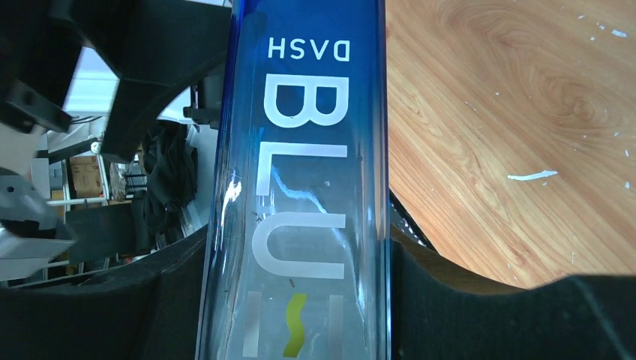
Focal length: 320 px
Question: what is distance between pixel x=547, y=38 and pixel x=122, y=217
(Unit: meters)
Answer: 3.44

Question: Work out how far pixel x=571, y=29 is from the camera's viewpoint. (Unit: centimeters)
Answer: 23

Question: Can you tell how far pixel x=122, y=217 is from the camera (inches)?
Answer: 118

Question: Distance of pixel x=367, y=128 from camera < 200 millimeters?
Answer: Yep.

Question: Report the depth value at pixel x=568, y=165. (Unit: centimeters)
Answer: 24

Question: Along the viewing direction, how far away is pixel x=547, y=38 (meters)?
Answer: 0.24

